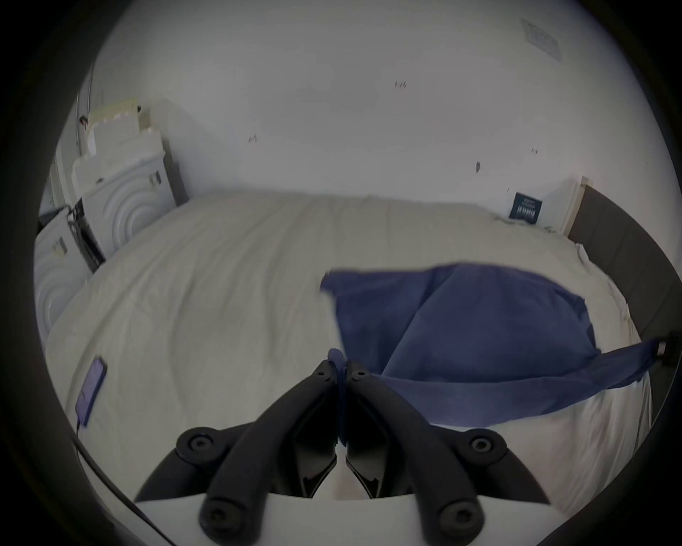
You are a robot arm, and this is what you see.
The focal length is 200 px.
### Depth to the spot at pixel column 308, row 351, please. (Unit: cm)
25.3 centimeters

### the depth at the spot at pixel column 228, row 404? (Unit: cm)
19.0 centimeters

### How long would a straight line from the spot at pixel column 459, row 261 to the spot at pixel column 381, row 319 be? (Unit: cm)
25.5 centimeters

